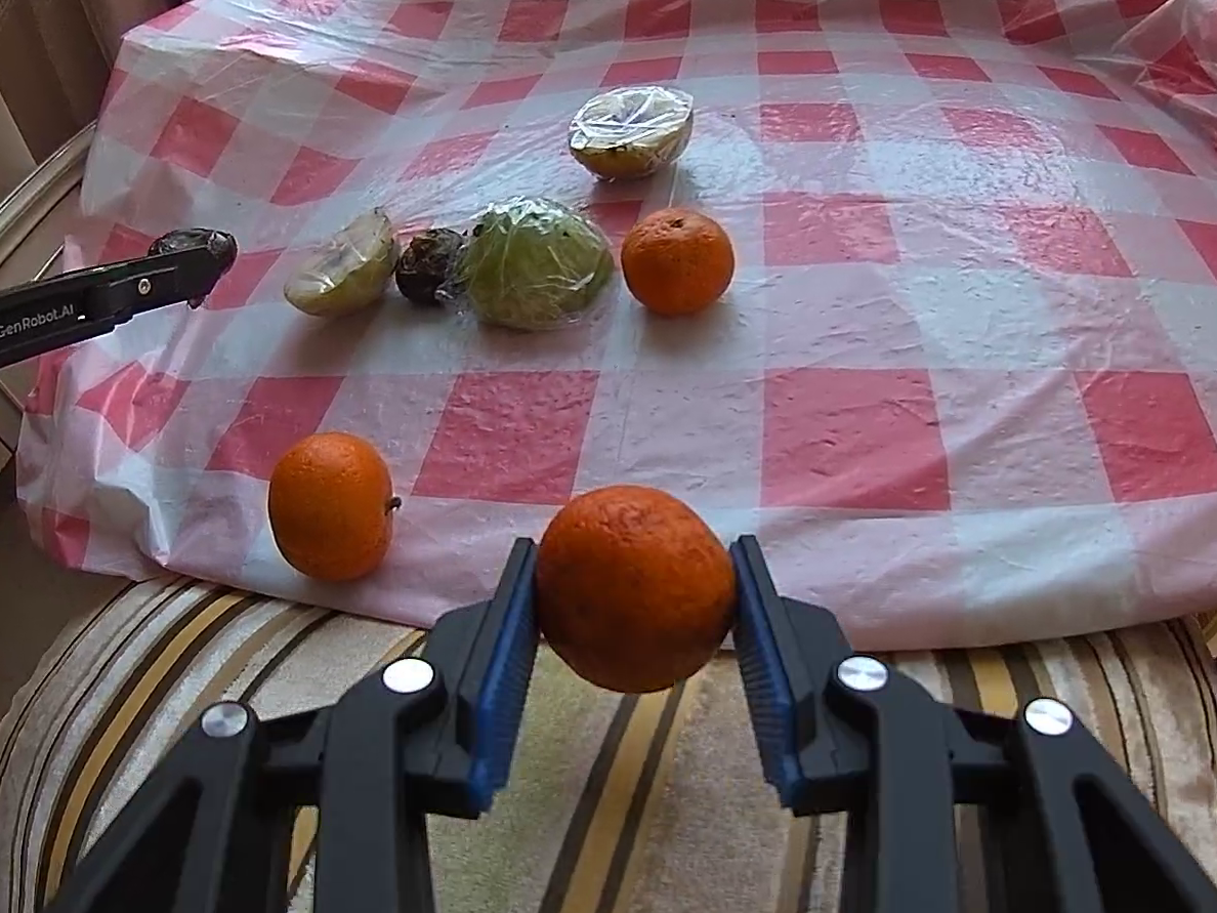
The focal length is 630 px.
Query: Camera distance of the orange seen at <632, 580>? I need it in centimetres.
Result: ~9.9 centimetres
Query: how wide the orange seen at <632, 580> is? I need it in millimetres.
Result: ~34 millimetres
